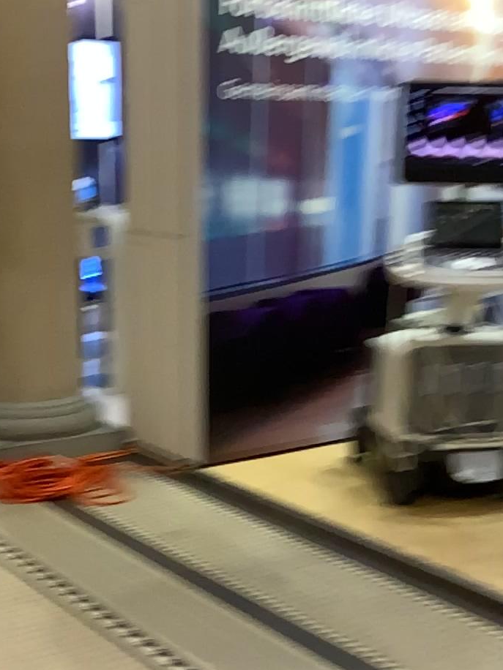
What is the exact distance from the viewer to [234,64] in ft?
16.1

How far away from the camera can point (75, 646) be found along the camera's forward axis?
10.9 feet

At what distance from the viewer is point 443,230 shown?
4.56 meters

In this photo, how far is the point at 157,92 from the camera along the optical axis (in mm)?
4932

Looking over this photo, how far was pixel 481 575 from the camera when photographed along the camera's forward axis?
387 centimetres

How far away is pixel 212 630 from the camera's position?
343 centimetres
